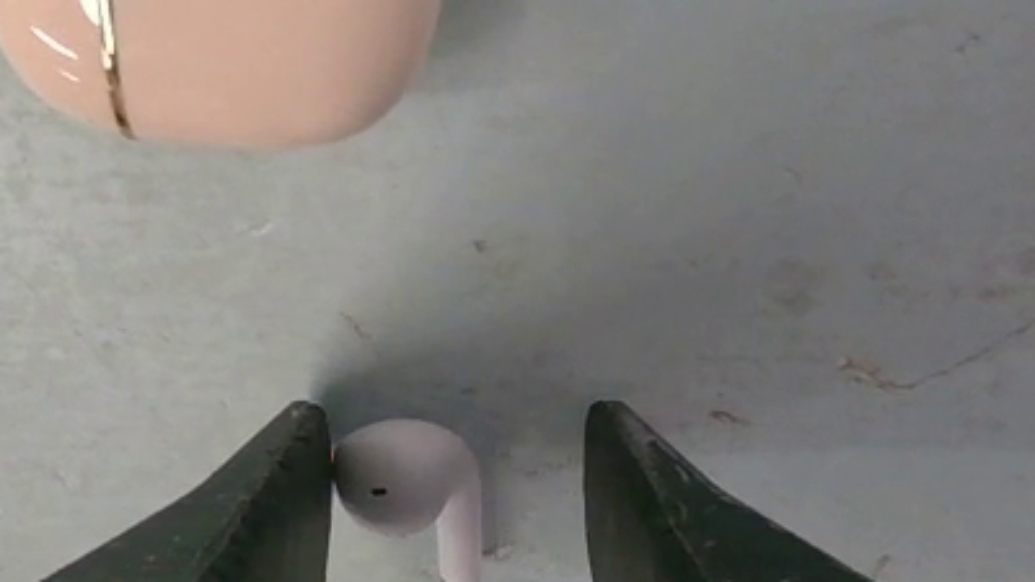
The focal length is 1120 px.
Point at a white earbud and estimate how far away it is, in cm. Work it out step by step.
Pixel: (404, 464)
Opposite edges: (390, 535), (459, 438)
Size in the image = √((459 - 390)² + (535 - 438)²) = 119 px
Actual size ≈ 1.7 cm
Depth = focal length × actual size / size in the image = 1120 × 1.7 / 119 = 16.0 cm
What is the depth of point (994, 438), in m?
0.150
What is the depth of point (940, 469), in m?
0.153
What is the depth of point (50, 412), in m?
0.152
